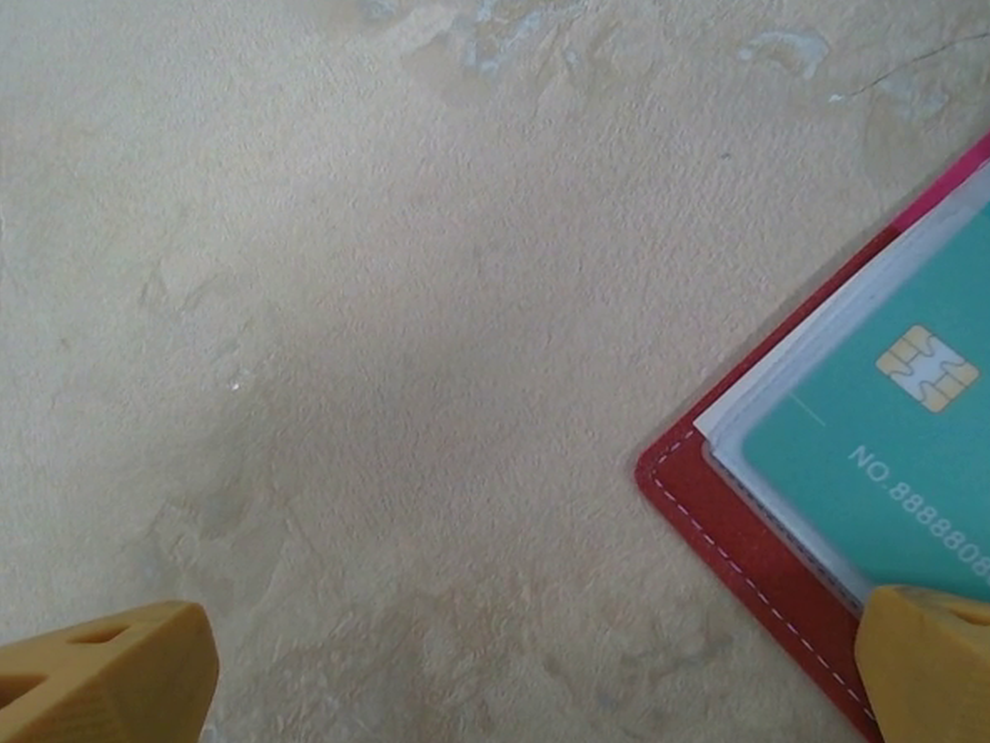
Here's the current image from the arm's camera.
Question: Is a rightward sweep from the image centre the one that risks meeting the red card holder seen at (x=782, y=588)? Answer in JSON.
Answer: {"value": "yes"}

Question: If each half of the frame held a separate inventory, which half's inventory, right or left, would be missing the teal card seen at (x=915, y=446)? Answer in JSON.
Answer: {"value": "left"}

